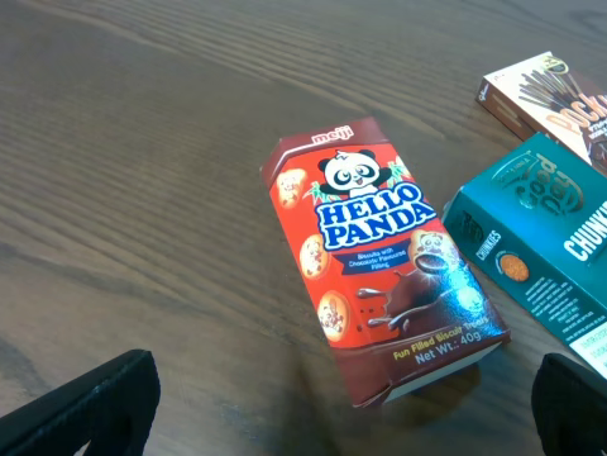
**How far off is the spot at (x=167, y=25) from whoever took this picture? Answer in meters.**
0.362 meters

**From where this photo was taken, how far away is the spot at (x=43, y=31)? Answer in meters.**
0.350 meters

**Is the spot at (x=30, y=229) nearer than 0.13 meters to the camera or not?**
no

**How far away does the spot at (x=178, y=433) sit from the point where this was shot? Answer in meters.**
0.180 meters

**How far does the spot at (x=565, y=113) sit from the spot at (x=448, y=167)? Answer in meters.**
0.094 meters

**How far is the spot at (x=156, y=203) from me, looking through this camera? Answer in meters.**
0.252 meters

